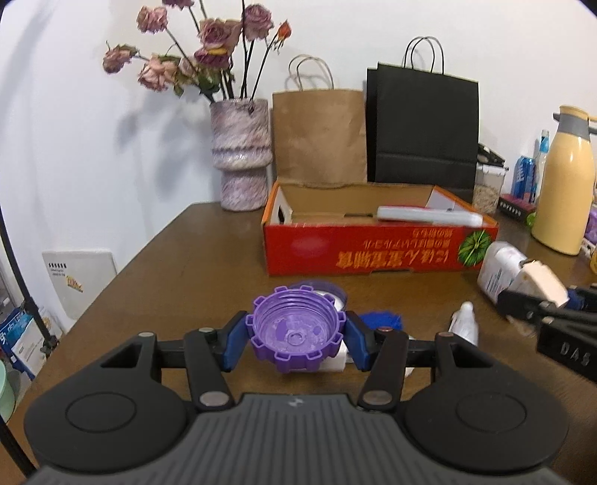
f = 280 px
[INFO] the purple toothed bottle cap @ (296, 331)–the counter @ (179, 269) distance: 27.6 centimetres
[INFO] 3D distance between pixel (124, 300) and pixel (149, 130): 52.1 centimetres
[INFO] depth of the counter @ (179, 269): 36.7 centimetres
